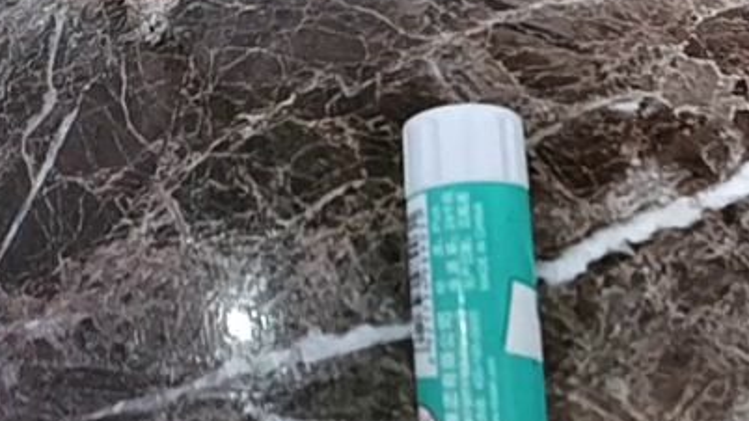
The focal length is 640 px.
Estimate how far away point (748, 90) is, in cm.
13.5
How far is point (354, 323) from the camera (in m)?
0.129
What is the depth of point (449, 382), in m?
0.106
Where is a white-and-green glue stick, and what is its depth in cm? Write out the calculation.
Location: (476, 354)
Edge pixels: (414, 360), (542, 351)
Size in the image = sqrt((542 - 414)^2 + (360 - 351)^2) = 128 px
Real size ≈ 2.2 cm
Distance from the camera = focal length * real size / size in the image = 640 * 2.2 / 128 = 11.0 cm
